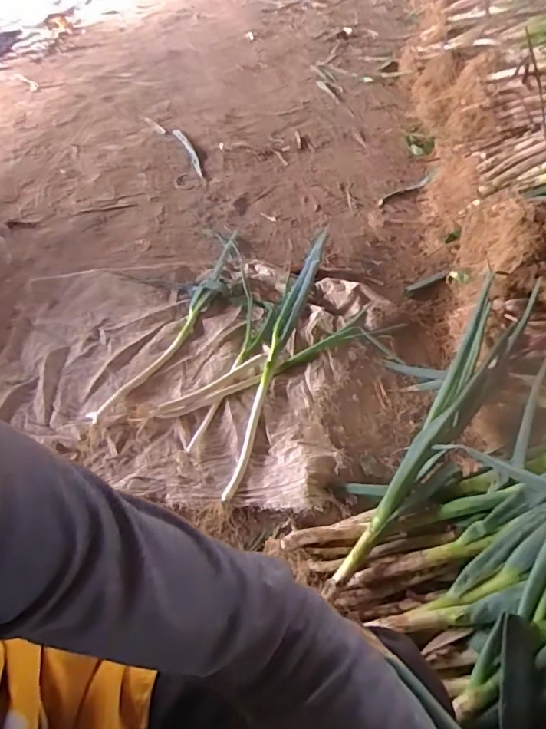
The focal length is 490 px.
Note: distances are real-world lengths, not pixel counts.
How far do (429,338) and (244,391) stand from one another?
1.732 feet

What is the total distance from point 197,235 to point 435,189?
2.732 ft

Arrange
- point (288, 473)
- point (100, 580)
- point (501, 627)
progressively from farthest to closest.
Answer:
point (288, 473)
point (501, 627)
point (100, 580)

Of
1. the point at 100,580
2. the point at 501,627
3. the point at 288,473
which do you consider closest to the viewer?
the point at 100,580

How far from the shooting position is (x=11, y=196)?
1.878m

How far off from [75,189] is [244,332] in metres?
1.080

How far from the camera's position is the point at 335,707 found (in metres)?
0.292

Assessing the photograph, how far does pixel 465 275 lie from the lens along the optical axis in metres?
1.394

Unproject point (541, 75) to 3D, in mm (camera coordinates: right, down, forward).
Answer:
(943, -1012, 1708)

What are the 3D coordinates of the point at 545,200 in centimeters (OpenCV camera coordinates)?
(70.4, -42.3, 125.8)

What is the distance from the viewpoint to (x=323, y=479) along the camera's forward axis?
0.981m

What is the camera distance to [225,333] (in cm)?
134.4

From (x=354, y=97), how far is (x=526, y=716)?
2580 mm

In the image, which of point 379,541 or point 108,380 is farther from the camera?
point 108,380

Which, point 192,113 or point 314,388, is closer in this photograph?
point 314,388

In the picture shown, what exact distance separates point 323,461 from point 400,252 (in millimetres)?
892

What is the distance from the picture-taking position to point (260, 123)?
7.584ft

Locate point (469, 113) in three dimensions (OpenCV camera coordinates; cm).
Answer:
(75.7, -96.3, 187.4)

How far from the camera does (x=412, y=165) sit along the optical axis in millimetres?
1972

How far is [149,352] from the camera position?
130.6cm

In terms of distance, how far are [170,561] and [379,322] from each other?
1127 millimetres

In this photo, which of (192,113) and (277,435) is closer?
(277,435)

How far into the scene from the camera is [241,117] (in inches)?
90.66
